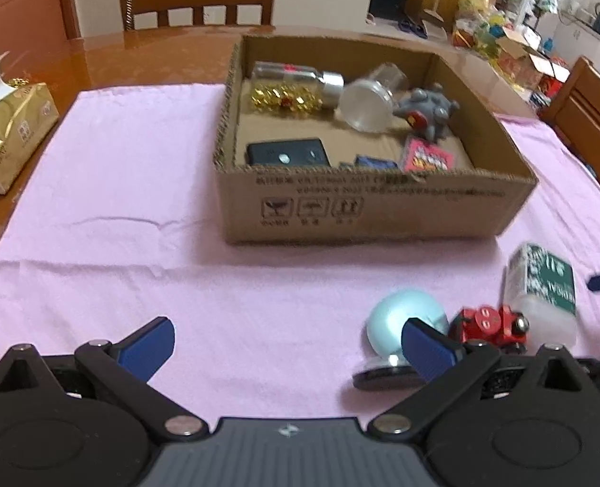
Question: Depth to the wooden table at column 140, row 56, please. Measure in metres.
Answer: About 0.448 m.

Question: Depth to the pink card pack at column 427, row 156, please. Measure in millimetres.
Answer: About 310 mm.

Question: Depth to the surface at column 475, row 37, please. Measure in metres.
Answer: About 2.750 m.

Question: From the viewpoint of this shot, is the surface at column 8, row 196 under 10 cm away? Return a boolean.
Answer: False

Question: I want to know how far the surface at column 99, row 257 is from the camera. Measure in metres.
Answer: About 0.240 m.

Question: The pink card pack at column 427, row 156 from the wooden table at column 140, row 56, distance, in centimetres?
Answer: About 44.0 cm.

